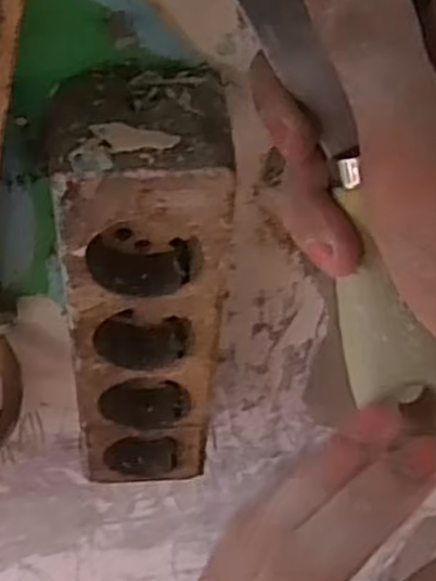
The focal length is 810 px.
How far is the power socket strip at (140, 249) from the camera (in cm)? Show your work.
Edges: (129, 67), (180, 479)
Physical span ≈ 16.0 cm
Span in pixels = √((180 - 129)² + (479 - 67)²) = 415 px
Distance = focal length × physical span / span in pixels = 810 × 16.0 / 415 = 31.2 cm
